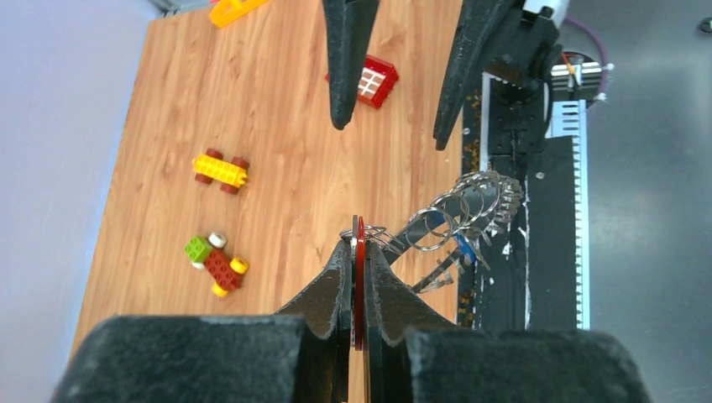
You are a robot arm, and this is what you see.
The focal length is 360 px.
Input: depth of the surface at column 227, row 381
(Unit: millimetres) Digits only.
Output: 31
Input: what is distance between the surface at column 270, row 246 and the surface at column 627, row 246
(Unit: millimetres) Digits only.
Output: 483
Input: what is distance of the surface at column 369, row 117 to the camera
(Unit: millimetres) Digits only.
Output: 573
